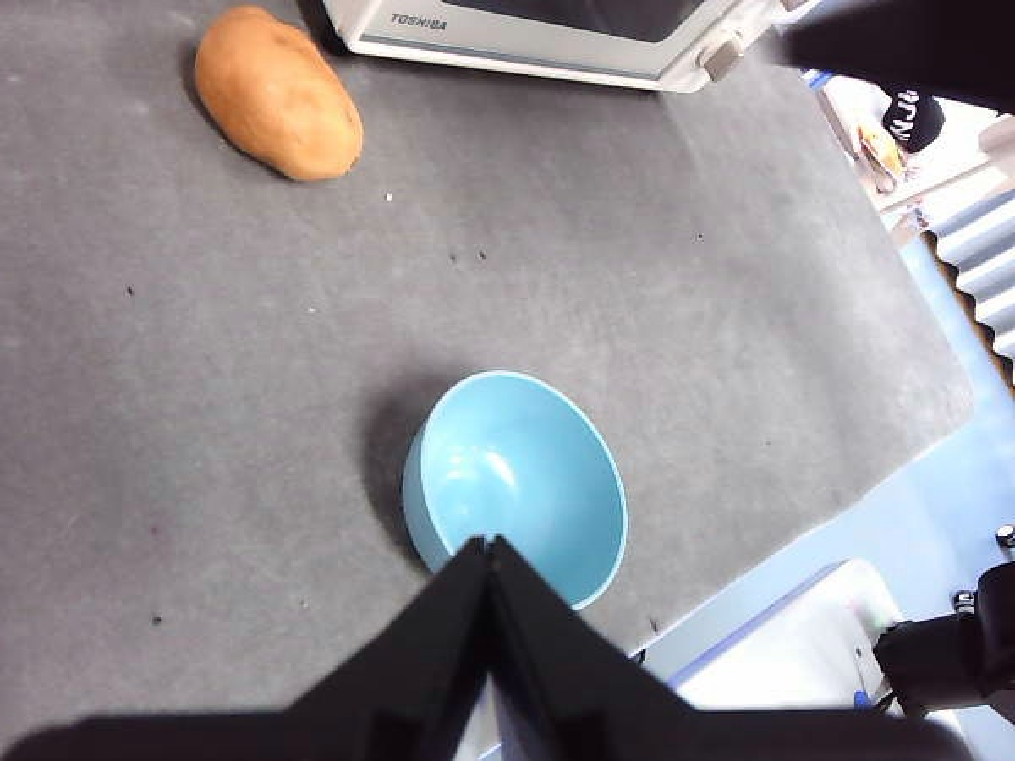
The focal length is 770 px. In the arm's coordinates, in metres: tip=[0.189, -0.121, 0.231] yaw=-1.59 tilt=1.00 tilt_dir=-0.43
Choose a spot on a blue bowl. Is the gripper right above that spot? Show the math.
Blue bowl: pixel (504, 460)
Where the gripper would land: (170, 744)
Offset right in the image ≈ 0.142 m
Offset up in the image ≈ 0.148 m
Image right, in the arm's axes = (cos(yaw), sin(yaw)) = (cos(-1.59), sin(-1.59)) = (-0.019, -1.000)
Image up, in the arm's axes = (-sin(yaw), cos(yaw)) = (1.000, -0.019)
Move = offset right × image right + offset up × image up = 0.142 × (-0.019, -1.000) + 0.148 × (1.000, -0.019) = (0.145, -0.145) m
New position = tip + move = (0.189, -0.121) + (0.145, -0.145) = (0.334, -0.266) m
Distance to move = √(0.145² + (-0.145)²) = 0.205 m
Lined up (within 0.02 m)? 0.205 ≥ 0.02, so no
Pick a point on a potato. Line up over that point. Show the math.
Potato: pixel (268, 88)
Where the gripper would land: (170, 744)
Offset right in the image ≈ -0.024 m, ignoring height (the point only appears right of the landing spot because of the viewpoint)
Offset up in the image ≈ 0.292 m
Image right, in the arm's axes = (cos(yaw), sin(yaw)) = (cos(-1.59), sin(-1.59)) = (-0.019, -1.000)
Image up, in the arm's axes = (-sin(yaw), cos(yaw)) = (1.000, -0.019)
Move = offset right × image right + offset up × image up = -0.024 × (-0.019, -1.000) + 0.292 × (1.000, -0.019) = (0.292, 0.018) m
New position = tip + move = (0.189, -0.121) + (0.292, 0.018) = (0.481, -0.103) m
Distance to move = √(0.292² + 0.018²) = 0.293 m
Lined up before the move (within 0.02 m)? 0.293 ≥ 0.02, so no
